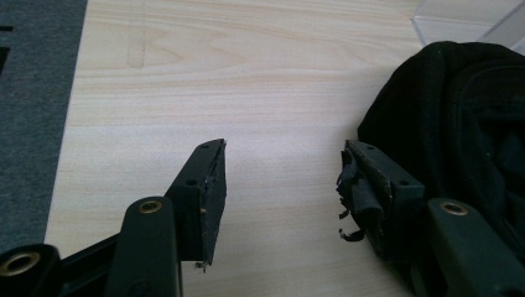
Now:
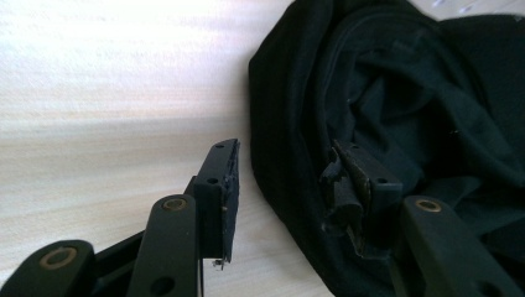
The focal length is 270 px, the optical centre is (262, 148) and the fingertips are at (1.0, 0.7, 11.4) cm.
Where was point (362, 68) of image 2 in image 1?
[485, 127]
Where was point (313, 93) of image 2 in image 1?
[448, 144]
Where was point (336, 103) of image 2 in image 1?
[472, 159]
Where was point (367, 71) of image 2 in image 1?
[491, 129]
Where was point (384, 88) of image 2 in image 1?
[520, 143]
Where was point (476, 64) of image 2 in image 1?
out of view
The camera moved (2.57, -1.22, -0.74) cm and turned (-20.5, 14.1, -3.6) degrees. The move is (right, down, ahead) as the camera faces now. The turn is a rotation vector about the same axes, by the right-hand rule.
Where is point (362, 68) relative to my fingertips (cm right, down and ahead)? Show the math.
In image 1: (485, 127)
Lens distortion: small
With the camera's turn undone = (485, 127) rotated by (20.5, -14.1, 3.6) degrees = (406, 46)
Parallax in x = 406 - 362 = 44 px
Pixels from centre = 406 - 262 = 144 px
Depth = (focal length * move right - pixels from centre * move ahead) / parallax = (270 * 2.57 - 144 * (-0.74)) / 44 = (693.9 - (-106.56)) / 44 = 800.46 / 44 = 18.2 cm
Right of the camera = (x - centre x) * depth / focal length = (362 - 262) * 18.2 / 270 = 6.7 cm
Down from the camera = (y - centre y) * depth / focal length = (68 - 148) * 18.2 / 270 = -5.4 cm
From the fingertips = (right, down, depth) - fingertips = (6.7, -5.4, 18.2) - (1.0, 0.7, 11.4) = (5.7, -6.1, 6.8) cm
Between the fingers? no
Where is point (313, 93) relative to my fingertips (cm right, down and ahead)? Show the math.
In image 1: (448, 144)
Lens distortion: small
With the camera's turn undone = (448, 144) rotated by (20.5, -14.1, 3.6) degrees = (373, 59)
Parallax in x = 373 - 313 = 60 px
Pixels from centre = 373 - 262 = 111 px
Depth = (focal length * move right - pixels from centre * move ahead) / parallax = (270 * 2.57 - 111 * (-0.74)) / 60 = (693.9 - (-82.14)) / 60 = 776.04 / 60 = 12.9 cm
Right of the camera = (x - centre x) * depth / focal length = (313 - 262) * 12.9 / 270 = 2.4 cm
Down from the camera = (y - centre y) * depth / focal length = (93 - 148) * 12.9 / 270 = -2.6 cm
From the fingertips = (right, down, depth) - fingertips = (2.4, -2.6, 12.9) - (1.0, 0.7, 11.4) = (1.4, -3.3, 1.5) cm
Between the fingers? no
